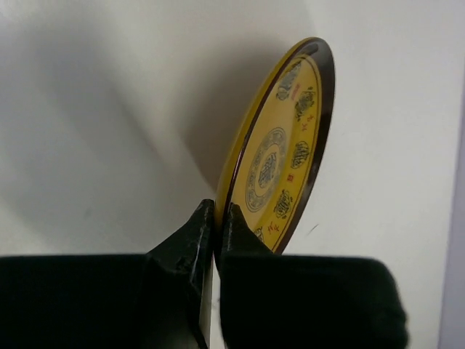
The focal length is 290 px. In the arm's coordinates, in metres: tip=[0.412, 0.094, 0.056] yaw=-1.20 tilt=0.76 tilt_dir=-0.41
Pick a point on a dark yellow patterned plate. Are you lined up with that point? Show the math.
Dark yellow patterned plate: pixel (269, 176)
Spot straight below the gripper: (187, 183)
Error right in the image ≈ 0.054 m
Error up in the image ≈ -0.002 m
Image right, in the arm's axes = (cos(yaw), sin(yaw)) = (cos(-1.20), sin(-1.20)) = (0.362, -0.932)
Image up, in the arm's axes = (-sin(yaw), cos(yaw)) = (0.932, 0.362)
Move = error right × image right + error up × image up = 0.054 × (0.362, -0.932) + (-0.002) × (0.932, 0.362) = (0.018, -0.051) m
Target = tip + move = (0.412, 0.094) + (0.018, -0.051) = (0.430, 0.043) m
Length of the move = √(0.018² + (-0.051)²) = 0.054 m
Lined up (within 0.02 m)? 0.054 ≥ 0.02, so no
